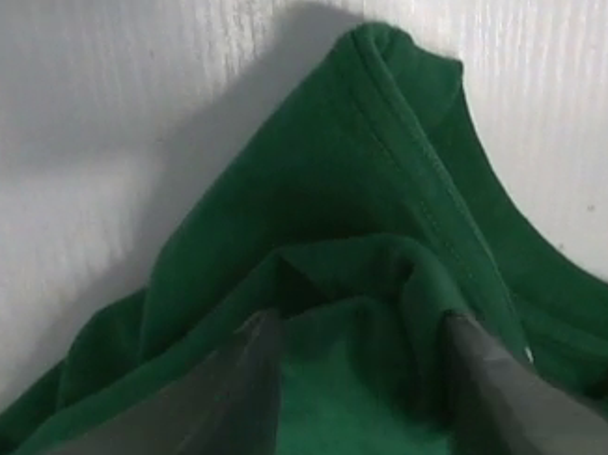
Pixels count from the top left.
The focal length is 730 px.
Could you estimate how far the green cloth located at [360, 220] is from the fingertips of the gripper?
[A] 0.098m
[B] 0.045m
B
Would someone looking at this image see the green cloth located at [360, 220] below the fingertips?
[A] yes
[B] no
B
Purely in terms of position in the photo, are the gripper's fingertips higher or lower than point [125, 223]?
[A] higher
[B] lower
B
